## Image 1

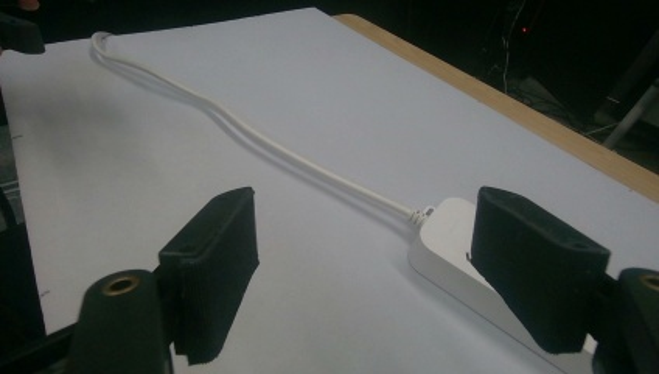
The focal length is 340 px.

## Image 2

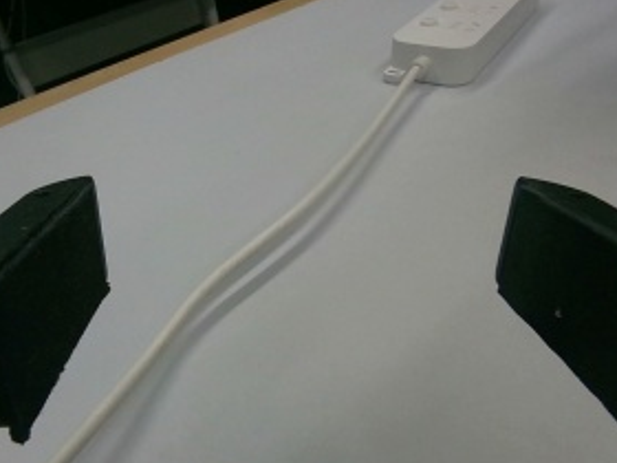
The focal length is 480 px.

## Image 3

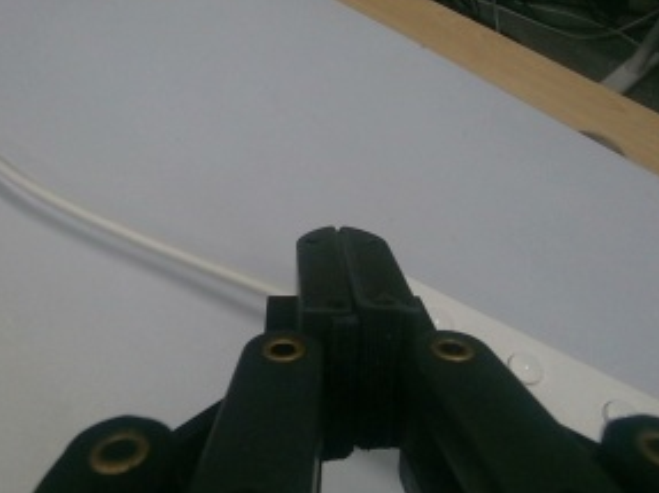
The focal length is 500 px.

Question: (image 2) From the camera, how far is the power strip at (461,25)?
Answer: 40.0 centimetres

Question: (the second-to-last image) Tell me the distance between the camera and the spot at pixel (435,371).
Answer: 20.2 centimetres

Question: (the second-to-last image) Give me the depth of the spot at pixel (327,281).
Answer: 24.5 centimetres

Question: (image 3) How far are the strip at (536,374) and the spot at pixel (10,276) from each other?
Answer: 26.8 centimetres

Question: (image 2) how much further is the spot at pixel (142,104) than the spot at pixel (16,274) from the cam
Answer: 35.9 centimetres

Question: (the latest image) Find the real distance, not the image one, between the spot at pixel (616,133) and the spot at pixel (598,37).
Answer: 169.8 centimetres

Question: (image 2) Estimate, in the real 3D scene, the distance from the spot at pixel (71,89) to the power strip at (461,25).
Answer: 39.1 centimetres

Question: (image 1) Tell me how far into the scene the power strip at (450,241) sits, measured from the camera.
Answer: 25.0 centimetres

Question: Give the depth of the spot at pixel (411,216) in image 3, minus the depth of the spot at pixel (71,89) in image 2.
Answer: -17.6 centimetres

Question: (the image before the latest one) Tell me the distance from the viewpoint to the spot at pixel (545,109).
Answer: 35.1 centimetres

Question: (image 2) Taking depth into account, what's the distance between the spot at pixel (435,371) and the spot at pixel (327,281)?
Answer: 6.8 centimetres

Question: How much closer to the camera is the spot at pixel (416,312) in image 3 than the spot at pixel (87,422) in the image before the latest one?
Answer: 10.6 centimetres

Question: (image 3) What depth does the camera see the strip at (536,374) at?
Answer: 23.0 centimetres

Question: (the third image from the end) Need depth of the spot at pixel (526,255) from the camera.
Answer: 7.9 centimetres

